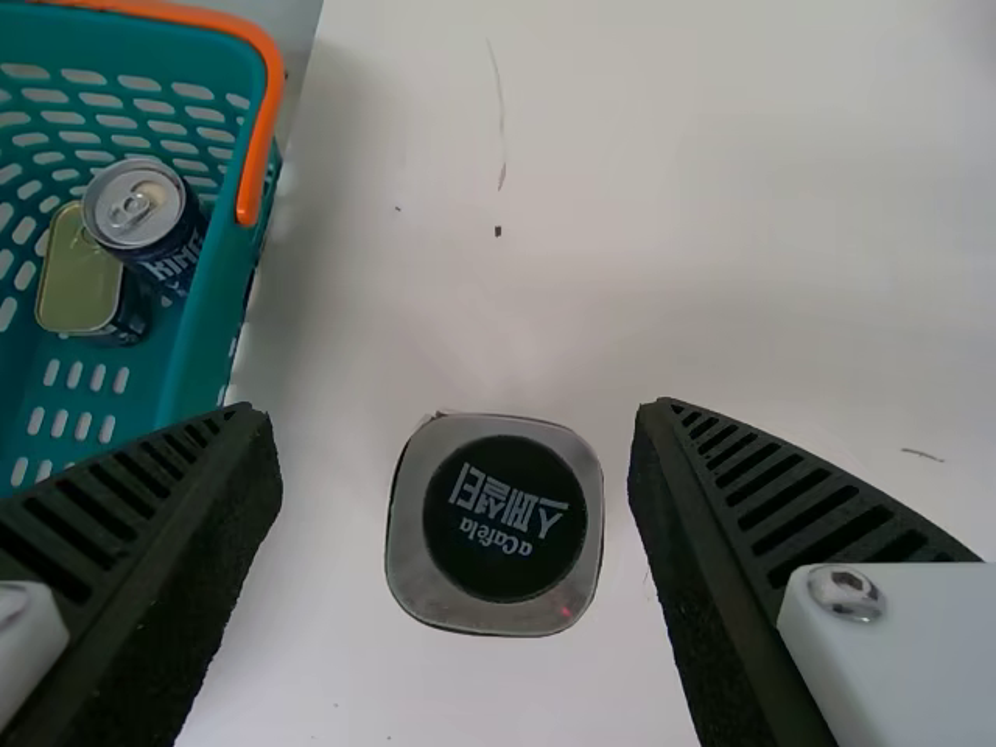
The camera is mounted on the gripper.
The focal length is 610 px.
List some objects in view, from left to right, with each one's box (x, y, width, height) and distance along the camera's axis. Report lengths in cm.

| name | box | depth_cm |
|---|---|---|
| teal plastic basket | [0, 3, 280, 495] | 37.5 |
| rectangular food can | [36, 201, 113, 144] | 41.8 |
| dark blue drink can | [82, 159, 125, 140] | 32.1 |

